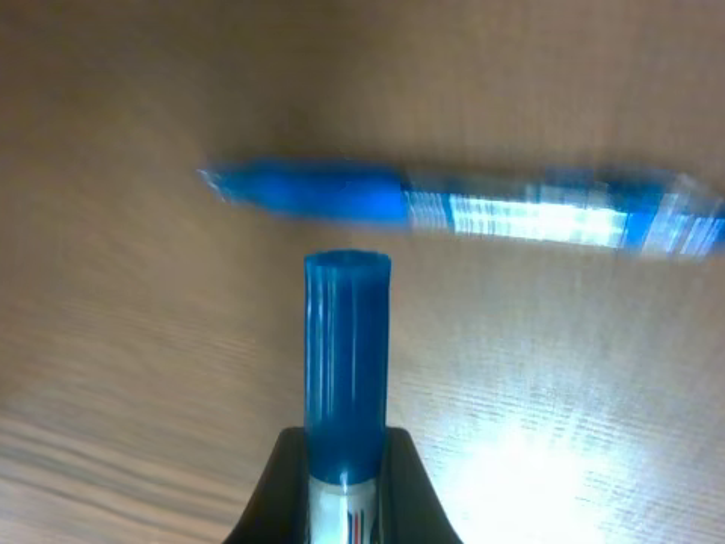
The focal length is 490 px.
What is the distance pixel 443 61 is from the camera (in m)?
0.125

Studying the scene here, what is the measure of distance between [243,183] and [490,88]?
7.0cm

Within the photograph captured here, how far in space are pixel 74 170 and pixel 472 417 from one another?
14.0 centimetres

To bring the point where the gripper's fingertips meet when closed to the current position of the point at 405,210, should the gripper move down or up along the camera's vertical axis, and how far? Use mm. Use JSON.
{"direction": "up", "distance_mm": 50}

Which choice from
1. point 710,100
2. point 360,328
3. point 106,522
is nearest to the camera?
point 360,328

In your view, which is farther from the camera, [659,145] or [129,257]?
[129,257]

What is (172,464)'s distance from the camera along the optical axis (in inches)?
6.57

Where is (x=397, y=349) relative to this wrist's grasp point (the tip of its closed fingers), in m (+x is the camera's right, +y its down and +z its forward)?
(0.014, -0.011, 0.053)

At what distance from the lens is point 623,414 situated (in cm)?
14.7

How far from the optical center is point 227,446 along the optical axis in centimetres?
16.3

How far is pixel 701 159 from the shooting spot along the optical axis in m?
0.126

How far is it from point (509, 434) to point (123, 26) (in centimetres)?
16.1

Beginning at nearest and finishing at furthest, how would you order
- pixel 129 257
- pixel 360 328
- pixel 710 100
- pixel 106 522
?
pixel 360 328 < pixel 710 100 < pixel 129 257 < pixel 106 522

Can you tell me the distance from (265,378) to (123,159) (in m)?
0.078

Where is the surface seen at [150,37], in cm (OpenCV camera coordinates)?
(-5.7, -6.3, 12.9)

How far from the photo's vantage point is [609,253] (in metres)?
0.134

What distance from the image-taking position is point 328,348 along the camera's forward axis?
80mm

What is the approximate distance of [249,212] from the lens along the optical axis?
140 mm

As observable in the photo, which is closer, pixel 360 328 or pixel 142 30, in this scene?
pixel 360 328

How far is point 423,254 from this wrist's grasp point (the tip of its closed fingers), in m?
0.062

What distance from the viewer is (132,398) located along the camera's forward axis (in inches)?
6.33

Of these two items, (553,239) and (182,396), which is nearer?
(553,239)

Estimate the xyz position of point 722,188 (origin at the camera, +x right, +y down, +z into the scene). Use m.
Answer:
(0.092, -0.021, 0.127)

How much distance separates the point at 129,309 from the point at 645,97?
157 mm

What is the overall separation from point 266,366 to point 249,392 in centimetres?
1.1

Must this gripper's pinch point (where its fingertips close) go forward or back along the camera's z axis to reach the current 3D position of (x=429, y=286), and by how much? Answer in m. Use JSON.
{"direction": "forward", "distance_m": 0.046}

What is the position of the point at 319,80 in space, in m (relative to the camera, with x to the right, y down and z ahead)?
(-0.011, -0.050, 0.128)
